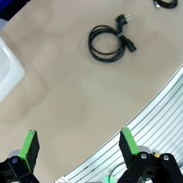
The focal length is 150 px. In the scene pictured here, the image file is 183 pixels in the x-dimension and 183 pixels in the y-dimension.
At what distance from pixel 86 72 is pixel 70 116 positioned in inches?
5.90

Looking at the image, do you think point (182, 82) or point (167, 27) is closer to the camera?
point (167, 27)

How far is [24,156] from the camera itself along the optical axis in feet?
0.307

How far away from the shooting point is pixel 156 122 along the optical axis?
1.968 feet

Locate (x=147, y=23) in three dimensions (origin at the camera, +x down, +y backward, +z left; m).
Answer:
(-0.249, -0.469, -0.208)

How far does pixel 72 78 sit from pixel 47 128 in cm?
18.6

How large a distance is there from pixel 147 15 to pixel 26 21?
46.1 cm

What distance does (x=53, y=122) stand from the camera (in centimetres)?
46.6

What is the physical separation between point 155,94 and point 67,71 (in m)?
0.305

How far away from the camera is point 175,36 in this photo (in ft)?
1.524

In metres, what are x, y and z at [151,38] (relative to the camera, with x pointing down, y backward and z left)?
(-0.187, -0.467, -0.215)

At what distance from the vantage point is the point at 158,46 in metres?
0.465

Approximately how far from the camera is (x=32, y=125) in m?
0.468

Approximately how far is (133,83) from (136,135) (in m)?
0.263

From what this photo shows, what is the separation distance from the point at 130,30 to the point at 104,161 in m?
0.550

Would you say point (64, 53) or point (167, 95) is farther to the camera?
point (167, 95)

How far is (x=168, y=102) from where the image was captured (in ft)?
1.972

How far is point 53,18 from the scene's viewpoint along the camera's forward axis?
1.572ft

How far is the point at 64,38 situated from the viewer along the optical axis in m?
0.475

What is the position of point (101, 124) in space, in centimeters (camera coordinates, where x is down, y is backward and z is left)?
(10.7, -46.2, -3.1)

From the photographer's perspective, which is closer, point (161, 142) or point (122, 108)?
point (122, 108)
